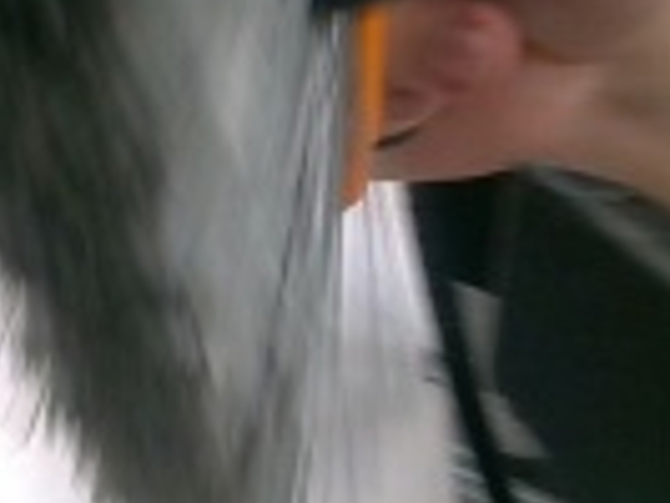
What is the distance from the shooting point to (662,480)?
0.287ft

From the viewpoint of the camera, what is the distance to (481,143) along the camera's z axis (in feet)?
0.785

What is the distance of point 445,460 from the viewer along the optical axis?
333 millimetres

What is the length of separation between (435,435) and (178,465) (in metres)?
0.260

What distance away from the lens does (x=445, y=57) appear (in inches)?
7.63

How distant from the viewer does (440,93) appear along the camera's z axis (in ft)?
0.667

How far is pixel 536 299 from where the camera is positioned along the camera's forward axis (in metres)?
0.101

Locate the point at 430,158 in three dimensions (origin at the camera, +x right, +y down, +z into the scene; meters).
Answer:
(0.019, -0.020, 0.237)

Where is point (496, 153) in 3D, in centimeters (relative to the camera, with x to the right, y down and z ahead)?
(3.2, -2.1, 24.4)

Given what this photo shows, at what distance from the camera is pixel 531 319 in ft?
0.333

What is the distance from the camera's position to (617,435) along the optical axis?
3.61 inches

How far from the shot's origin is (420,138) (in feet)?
0.749

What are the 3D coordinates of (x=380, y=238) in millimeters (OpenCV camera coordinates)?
(15, -5, 419)
